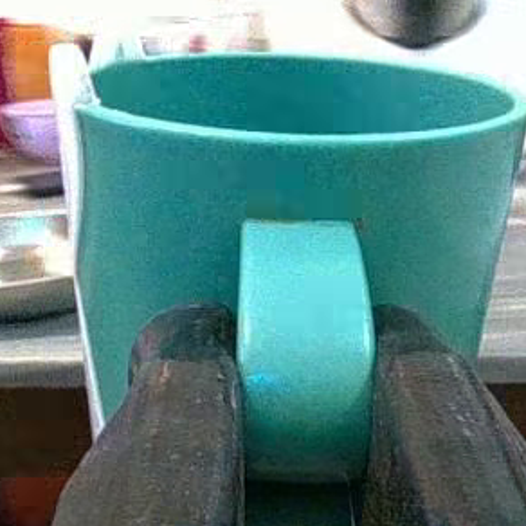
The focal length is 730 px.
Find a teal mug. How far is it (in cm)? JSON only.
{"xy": [301, 193], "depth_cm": 8.8}
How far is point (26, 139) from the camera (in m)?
0.818
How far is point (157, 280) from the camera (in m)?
0.101
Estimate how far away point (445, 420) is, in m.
0.068
